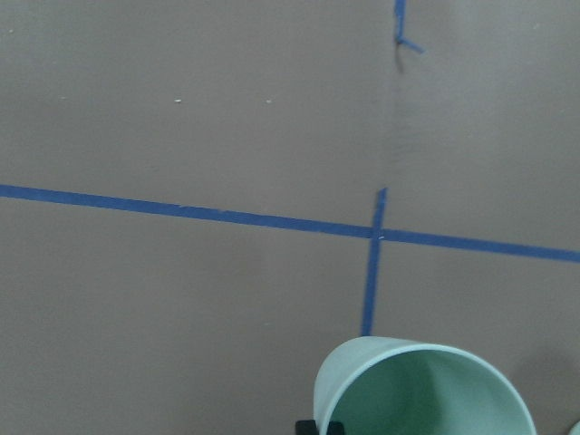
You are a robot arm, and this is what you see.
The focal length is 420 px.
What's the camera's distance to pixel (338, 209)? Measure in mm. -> approx. 352 mm
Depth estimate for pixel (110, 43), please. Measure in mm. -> approx. 353 mm
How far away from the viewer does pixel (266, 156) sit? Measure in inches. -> approx. 13.9 in
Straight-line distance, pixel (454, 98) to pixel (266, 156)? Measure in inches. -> approx. 6.8 in
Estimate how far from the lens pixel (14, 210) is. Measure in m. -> approx. 0.334 m
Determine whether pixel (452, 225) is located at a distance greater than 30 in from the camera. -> no
